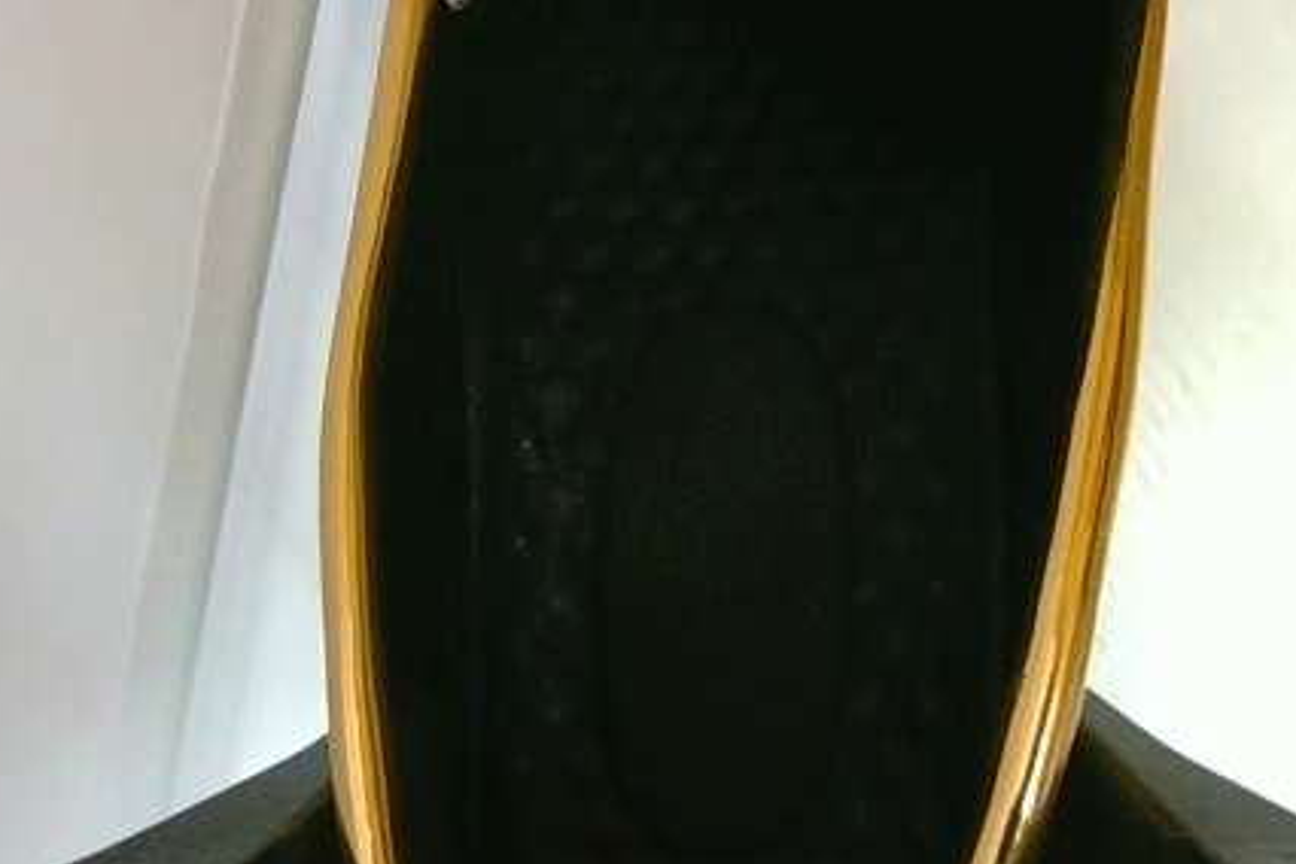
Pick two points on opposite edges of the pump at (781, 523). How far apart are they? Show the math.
Real span ≈ 7.4 cm
Edges: (325, 468), (1101, 562)
Span in the image = √((1101 − 325)² + (562 − 468)²) = 782 px
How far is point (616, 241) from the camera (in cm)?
13.6
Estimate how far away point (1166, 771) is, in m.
0.106
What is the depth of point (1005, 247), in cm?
13.3
